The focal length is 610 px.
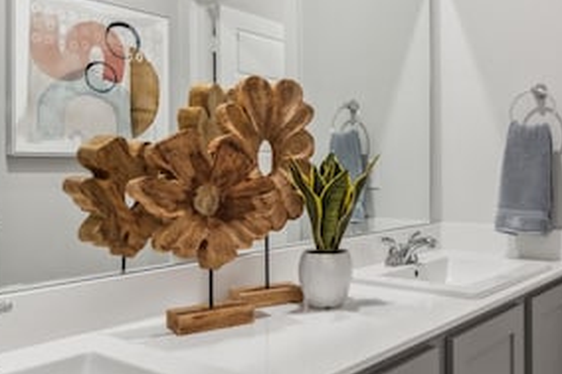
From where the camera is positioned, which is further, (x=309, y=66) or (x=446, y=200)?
(x=446, y=200)

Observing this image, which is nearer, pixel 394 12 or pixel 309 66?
pixel 309 66

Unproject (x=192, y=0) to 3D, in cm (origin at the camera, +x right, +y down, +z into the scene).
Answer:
(-19, -42, 143)

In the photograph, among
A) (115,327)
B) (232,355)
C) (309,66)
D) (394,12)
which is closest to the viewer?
(232,355)

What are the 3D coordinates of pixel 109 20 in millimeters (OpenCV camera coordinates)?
(-335, -339, 1310)

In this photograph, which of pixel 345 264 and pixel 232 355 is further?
pixel 345 264

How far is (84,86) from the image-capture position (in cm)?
128

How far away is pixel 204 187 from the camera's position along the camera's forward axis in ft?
4.02

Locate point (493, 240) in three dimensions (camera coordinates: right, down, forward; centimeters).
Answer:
(76, 19, 208)

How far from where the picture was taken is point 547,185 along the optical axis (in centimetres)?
186

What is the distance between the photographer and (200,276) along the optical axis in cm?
146

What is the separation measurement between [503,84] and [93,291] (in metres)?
1.47

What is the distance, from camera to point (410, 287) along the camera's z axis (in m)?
1.58

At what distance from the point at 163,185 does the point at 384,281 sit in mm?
731

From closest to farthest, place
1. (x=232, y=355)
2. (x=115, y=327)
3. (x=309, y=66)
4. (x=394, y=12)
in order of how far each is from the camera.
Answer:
(x=232, y=355) → (x=115, y=327) → (x=309, y=66) → (x=394, y=12)

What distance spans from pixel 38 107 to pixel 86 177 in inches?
6.1

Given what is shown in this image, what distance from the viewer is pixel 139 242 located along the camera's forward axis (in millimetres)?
1205

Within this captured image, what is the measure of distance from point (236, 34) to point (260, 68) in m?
0.12

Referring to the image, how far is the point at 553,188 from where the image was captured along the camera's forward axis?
189 cm

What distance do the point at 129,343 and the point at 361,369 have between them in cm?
43

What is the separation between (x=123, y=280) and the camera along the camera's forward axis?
1.33 m

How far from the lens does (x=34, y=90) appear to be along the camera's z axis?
121 centimetres

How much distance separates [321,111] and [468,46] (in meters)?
0.71
